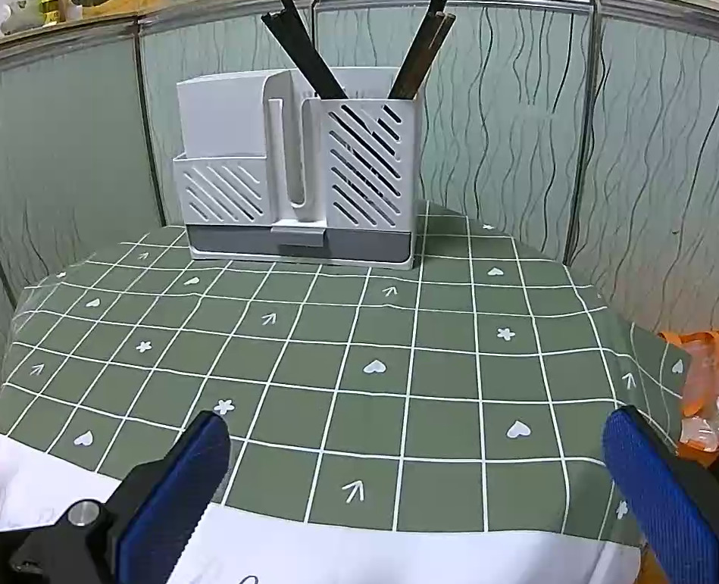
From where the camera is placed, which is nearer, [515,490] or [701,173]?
[515,490]

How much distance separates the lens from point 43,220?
29.45 inches

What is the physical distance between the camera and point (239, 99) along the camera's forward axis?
0.400 m

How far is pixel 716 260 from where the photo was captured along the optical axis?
0.591m

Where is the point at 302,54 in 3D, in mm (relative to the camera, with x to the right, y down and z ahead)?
(-49, -187, 335)

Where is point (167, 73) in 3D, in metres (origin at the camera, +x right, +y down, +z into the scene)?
(-0.415, -0.454, 0.847)

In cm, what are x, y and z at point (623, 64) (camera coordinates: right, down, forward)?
(36.1, -32.2, 51.8)

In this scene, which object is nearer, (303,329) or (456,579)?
(456,579)

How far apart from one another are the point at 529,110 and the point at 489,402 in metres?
0.507

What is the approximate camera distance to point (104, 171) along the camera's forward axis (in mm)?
872

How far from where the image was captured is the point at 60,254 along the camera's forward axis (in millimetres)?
807

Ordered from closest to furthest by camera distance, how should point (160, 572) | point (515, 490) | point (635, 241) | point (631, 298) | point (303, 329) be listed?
point (160, 572) < point (515, 490) < point (303, 329) < point (635, 241) < point (631, 298)

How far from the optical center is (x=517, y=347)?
1.112 ft

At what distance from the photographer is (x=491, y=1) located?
564mm

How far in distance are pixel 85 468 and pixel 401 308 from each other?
0.278 m

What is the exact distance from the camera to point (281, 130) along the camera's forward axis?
39.4 centimetres

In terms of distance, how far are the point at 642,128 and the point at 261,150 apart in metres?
0.524

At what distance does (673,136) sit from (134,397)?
0.721 m

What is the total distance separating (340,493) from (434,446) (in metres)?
0.064

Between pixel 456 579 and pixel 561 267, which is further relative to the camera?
pixel 561 267

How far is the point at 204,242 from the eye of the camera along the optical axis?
0.471 meters

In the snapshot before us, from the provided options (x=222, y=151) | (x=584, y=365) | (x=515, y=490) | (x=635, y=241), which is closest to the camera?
(x=515, y=490)

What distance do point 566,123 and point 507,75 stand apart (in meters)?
0.114
